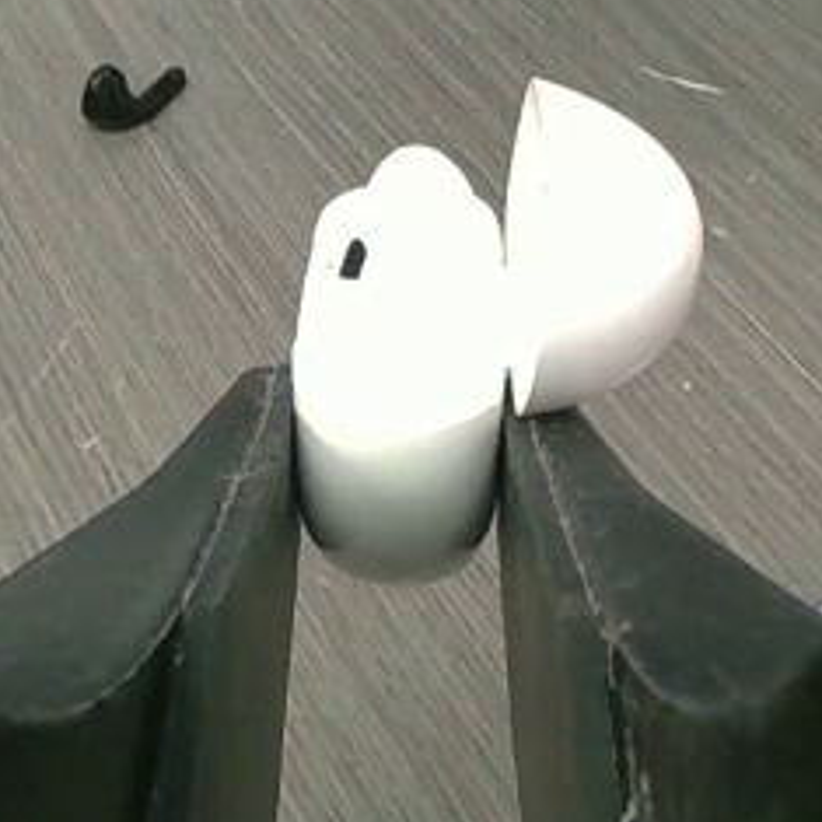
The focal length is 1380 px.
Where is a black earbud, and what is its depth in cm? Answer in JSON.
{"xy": [106, 103], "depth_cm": 36.2}
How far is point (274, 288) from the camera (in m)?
0.333
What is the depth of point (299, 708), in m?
0.260
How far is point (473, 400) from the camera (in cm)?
12.6
